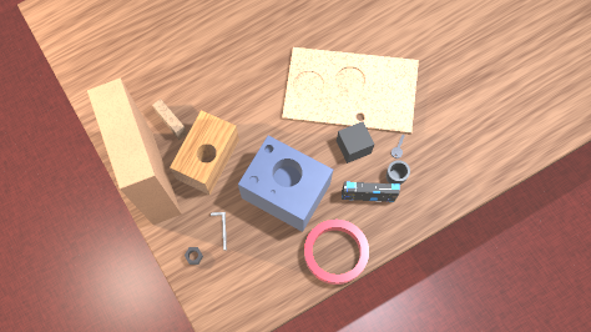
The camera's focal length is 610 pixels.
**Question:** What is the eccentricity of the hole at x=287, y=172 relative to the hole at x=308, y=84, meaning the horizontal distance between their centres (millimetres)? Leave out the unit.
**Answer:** 185

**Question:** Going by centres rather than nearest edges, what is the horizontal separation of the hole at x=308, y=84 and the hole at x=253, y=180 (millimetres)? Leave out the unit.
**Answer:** 212

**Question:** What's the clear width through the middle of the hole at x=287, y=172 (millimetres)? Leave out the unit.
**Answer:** 46

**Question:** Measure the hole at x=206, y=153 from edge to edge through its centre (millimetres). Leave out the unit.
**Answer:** 32

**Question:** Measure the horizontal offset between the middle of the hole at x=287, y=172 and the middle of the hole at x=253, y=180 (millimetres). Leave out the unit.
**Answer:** 53

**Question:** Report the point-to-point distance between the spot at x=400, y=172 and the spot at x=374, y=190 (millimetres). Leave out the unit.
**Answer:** 82

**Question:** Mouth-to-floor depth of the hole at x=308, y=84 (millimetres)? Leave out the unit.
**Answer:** 3

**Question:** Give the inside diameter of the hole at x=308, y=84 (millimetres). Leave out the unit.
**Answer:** 53

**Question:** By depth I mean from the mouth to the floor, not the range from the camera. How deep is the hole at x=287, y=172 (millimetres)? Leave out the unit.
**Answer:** 38

